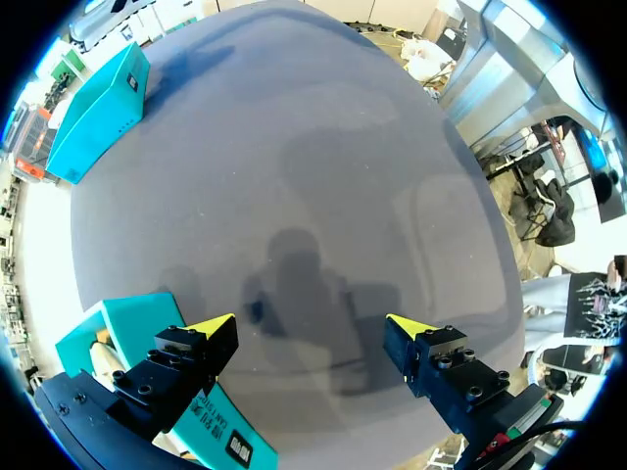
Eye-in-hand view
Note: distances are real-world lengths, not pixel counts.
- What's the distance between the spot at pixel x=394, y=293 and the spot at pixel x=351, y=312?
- ~70 millimeters
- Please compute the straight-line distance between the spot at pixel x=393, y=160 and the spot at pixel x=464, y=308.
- My estimate is 294 millimeters.
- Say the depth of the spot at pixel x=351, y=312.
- Around 273 millimeters.
